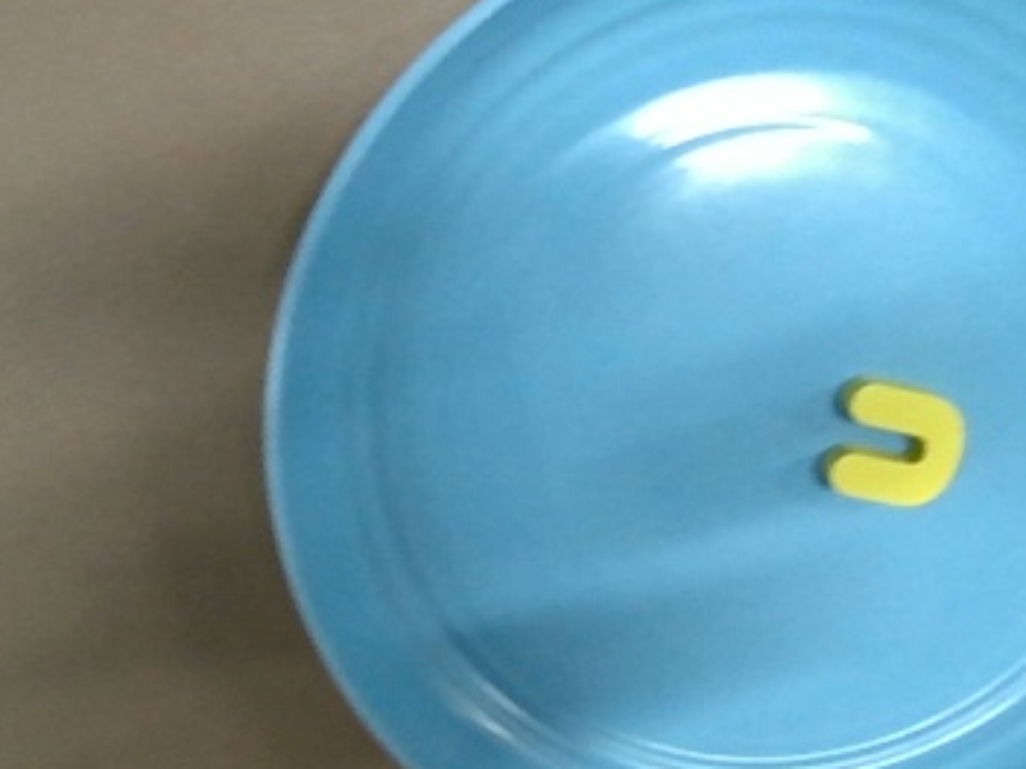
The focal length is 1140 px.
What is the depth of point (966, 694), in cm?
23.9
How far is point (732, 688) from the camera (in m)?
0.239
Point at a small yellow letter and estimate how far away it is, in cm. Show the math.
Pixel: (936, 442)
Edge pixels: (881, 503), (910, 387)
Size in the image = sqrt((910 - 881)**2 + (503 - 387)**2) = 120 px
Real size ~ 2.4 cm
Depth = focal length * real size / size in the image = 1140 * 2.4 / 120 = 22.8 cm
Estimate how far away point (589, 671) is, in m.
0.238
